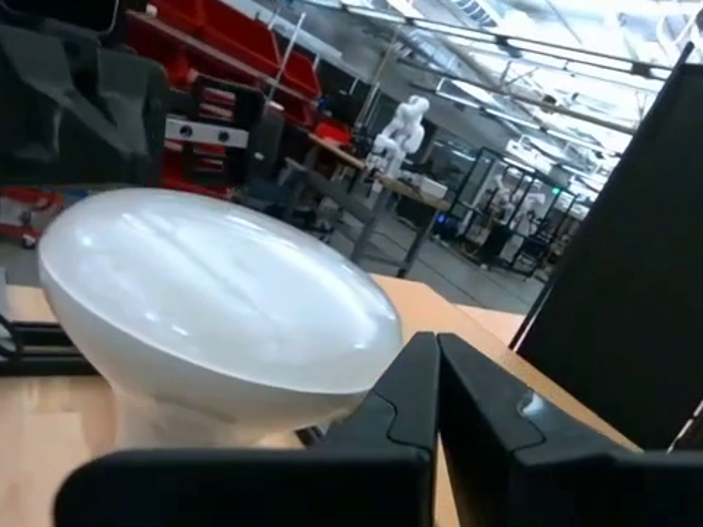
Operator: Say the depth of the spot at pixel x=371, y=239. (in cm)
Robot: 393.0
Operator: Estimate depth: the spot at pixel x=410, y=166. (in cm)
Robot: 356.3
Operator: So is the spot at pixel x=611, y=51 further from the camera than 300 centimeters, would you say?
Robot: Yes
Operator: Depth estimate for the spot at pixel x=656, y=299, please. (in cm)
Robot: 105.8
